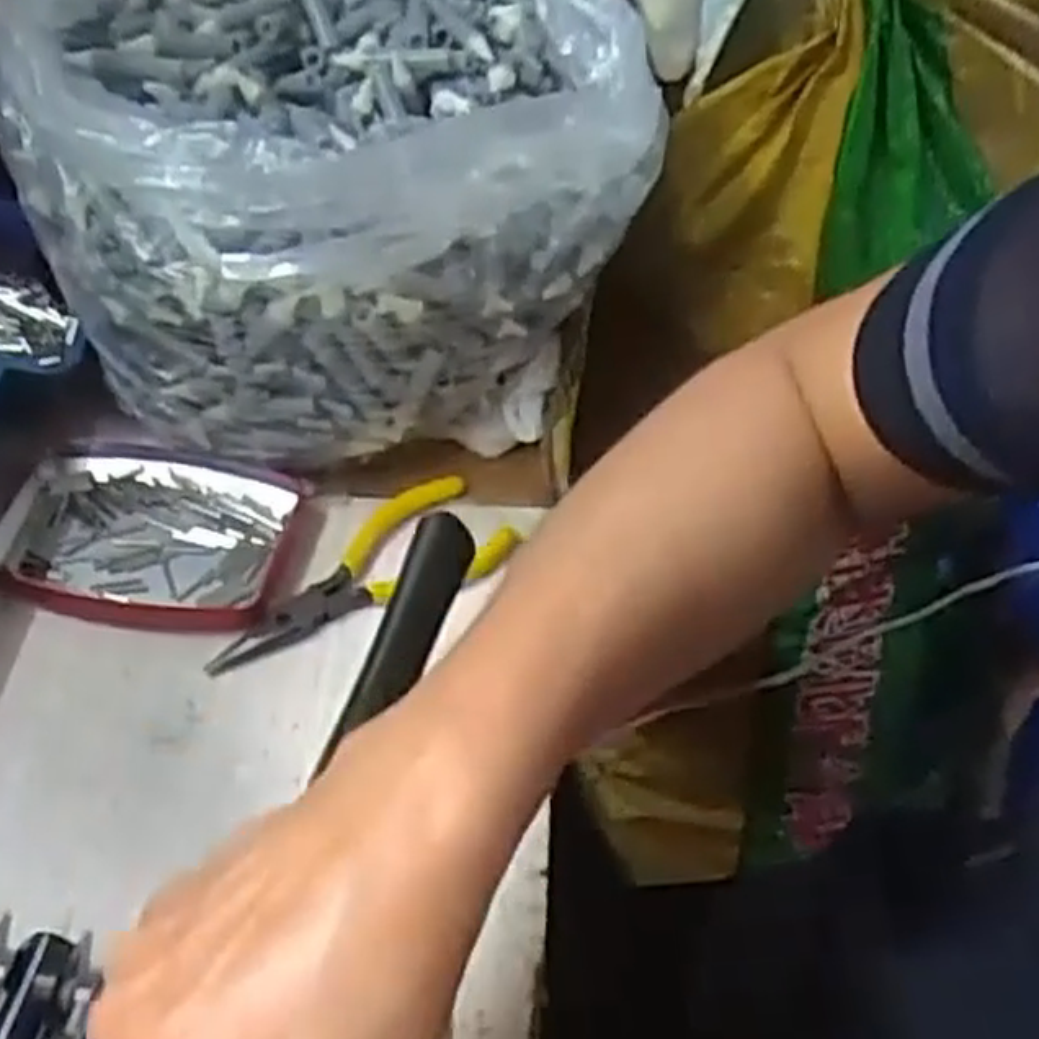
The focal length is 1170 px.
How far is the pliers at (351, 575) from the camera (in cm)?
45.6
